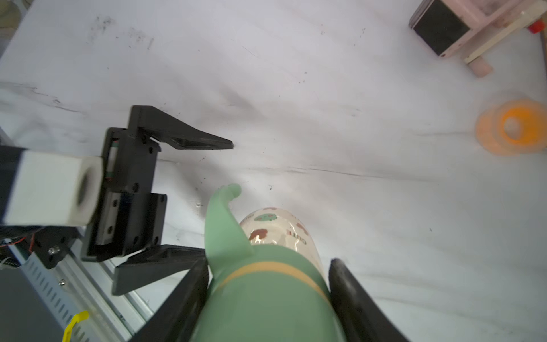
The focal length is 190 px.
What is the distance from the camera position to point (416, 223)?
8.43 inches

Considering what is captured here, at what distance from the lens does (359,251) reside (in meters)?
0.223

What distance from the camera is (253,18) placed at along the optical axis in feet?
0.882

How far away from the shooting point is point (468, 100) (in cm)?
21.3

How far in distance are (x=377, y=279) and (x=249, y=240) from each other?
0.664ft

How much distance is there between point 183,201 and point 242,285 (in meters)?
0.225

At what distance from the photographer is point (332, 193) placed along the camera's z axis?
0.764 feet

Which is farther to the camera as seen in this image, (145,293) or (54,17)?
(54,17)

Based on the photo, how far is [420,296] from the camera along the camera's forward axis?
0.209 metres

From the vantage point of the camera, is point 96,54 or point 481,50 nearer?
point 481,50

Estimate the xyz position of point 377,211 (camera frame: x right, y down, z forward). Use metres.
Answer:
(0.129, 0.051, 0.223)

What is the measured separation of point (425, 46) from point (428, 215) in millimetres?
184

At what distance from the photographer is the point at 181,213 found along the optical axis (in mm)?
271

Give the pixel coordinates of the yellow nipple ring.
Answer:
[267, 267]

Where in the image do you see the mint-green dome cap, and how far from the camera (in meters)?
[267, 314], 0.067 meters

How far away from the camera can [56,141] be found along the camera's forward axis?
0.322 metres

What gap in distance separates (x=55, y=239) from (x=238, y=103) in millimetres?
342

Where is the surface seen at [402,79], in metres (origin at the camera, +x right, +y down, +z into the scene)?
(0.161, -0.093, 0.227)

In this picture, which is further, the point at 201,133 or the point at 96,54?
the point at 96,54
